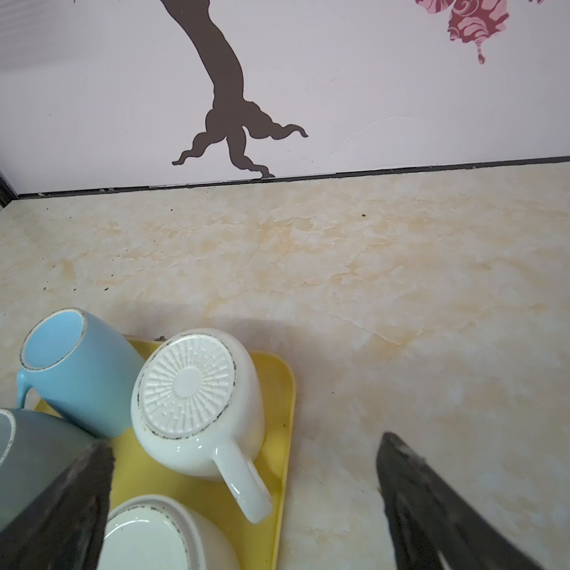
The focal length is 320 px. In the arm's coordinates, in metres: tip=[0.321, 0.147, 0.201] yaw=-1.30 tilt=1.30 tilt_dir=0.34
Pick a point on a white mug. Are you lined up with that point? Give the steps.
White mug: pixel (190, 390)
Where the gripper would land, going straight down: (304, 557)
Gap right in the image ~ -0.059 m
Gap up in the image ~ 0.076 m
Image right, in the arm's axes = (cos(yaw), sin(yaw)) = (cos(-1.30), sin(-1.30)) = (0.267, -0.964)
Image up, in the arm's axes = (-sin(yaw), cos(yaw)) = (0.964, 0.267)
Move = gap right * image right + gap up * image up = -0.059 * (0.267, -0.964) + 0.076 * (0.964, 0.267) = (0.058, 0.077) m
Target = tip + move = (0.321, 0.147) + (0.058, 0.077) = (0.379, 0.224) m
Length of the move = sqrt(0.058**2 + 0.077**2) = 0.096 m
Lined up (within 0.02 m)? 0.096 >= 0.02, so no
